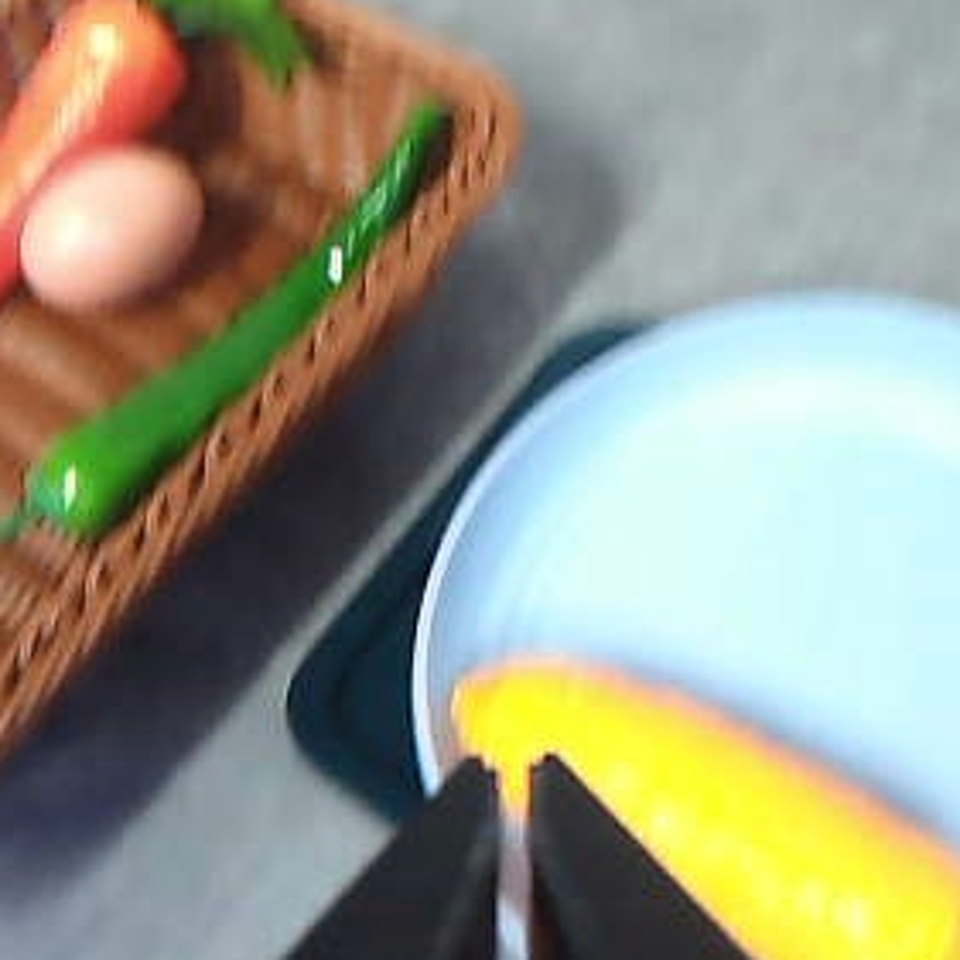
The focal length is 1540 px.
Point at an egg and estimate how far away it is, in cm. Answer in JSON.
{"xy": [107, 227], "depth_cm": 47.2}
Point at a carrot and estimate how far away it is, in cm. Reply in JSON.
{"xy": [18, 179], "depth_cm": 48.5}
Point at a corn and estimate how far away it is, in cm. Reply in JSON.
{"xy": [739, 852], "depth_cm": 33.6}
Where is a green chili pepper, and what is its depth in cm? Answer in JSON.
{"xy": [223, 370], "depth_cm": 44.4}
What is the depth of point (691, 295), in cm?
48.0
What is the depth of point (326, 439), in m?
0.47
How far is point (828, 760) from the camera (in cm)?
38.8
